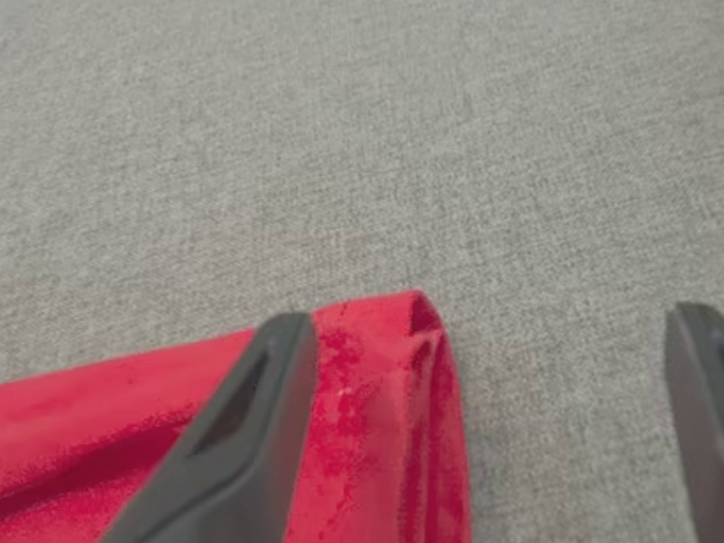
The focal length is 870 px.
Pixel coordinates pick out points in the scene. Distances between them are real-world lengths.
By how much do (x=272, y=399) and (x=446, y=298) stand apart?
7.6 centimetres

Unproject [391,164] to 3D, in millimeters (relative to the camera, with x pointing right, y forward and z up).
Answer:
(7, 192, 23)

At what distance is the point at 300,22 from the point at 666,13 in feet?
0.33

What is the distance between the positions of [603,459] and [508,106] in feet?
0.29

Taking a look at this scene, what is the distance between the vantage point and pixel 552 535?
0.13m

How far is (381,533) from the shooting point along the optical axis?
123mm

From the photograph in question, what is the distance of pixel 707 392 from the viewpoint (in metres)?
0.09

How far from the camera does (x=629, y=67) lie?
185 millimetres

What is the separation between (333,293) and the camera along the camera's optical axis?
17.5 centimetres

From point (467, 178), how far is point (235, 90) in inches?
3.13

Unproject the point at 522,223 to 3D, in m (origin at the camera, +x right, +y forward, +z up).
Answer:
(0.032, 0.168, 0.010)

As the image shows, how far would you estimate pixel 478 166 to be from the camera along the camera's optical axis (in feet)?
0.60

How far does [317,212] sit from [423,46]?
0.06m

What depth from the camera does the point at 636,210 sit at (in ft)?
0.53

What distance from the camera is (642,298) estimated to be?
0.486ft

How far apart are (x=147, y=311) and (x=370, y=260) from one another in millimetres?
49

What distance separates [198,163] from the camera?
0.22 metres

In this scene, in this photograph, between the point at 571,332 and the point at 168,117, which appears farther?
the point at 168,117

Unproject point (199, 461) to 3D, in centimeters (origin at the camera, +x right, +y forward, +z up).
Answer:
(-1.5, 8.4, -1.8)
